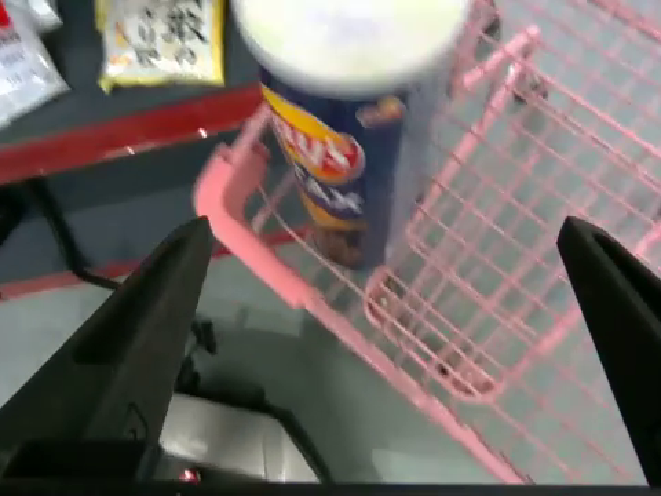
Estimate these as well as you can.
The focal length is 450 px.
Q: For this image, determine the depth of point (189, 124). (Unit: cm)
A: Its depth is about 50.3 cm.
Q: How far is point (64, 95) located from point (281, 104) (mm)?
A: roughly 469 mm
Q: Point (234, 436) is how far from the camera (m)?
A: Approximately 0.681 m.
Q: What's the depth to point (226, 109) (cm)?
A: Around 49.2 cm.
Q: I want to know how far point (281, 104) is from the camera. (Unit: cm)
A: Maybe 13.9 cm.
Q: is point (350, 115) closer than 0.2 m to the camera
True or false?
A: True.
